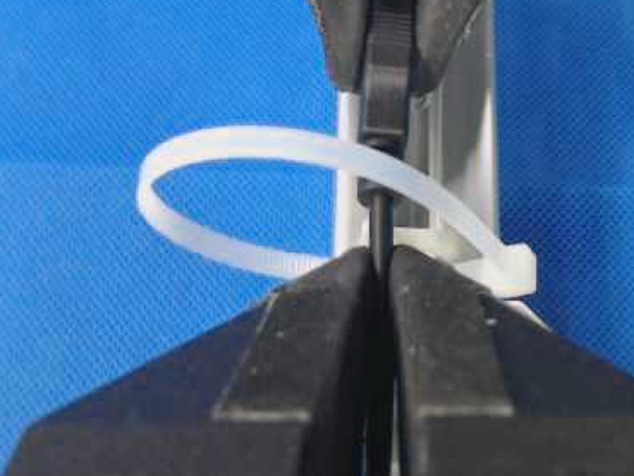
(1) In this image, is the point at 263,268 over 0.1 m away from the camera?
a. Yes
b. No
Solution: a
